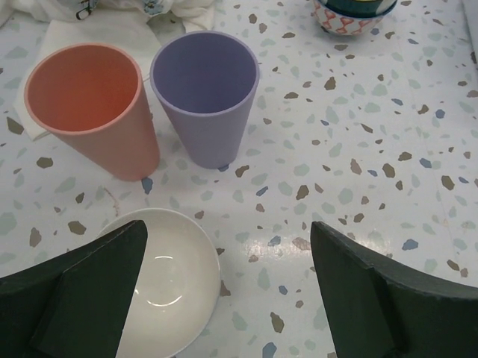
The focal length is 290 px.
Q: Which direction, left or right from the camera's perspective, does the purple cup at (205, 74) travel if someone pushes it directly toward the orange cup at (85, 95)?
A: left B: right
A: A: left
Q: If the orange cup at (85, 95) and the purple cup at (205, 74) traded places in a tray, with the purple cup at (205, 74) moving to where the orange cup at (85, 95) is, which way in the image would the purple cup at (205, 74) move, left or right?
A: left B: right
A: A: left
